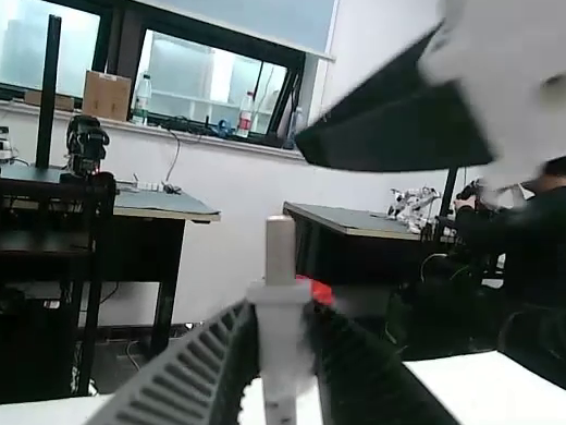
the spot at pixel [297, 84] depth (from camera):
2.31 metres
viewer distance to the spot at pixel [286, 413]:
0.12 metres
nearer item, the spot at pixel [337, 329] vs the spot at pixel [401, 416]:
the spot at pixel [401, 416]
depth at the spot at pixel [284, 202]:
2.29 metres
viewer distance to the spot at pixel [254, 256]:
2.29 metres
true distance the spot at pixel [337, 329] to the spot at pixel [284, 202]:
2.19 metres
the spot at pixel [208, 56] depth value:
2.14 metres
